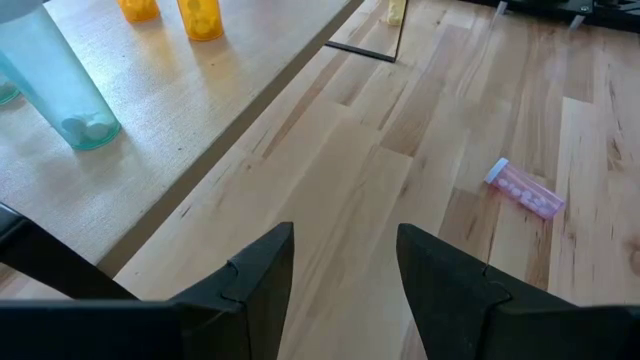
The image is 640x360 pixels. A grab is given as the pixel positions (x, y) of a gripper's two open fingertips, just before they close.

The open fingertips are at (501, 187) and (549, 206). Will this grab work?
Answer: No

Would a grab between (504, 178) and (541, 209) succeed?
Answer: No

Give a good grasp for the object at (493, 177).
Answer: [[500, 209], [530, 172]]

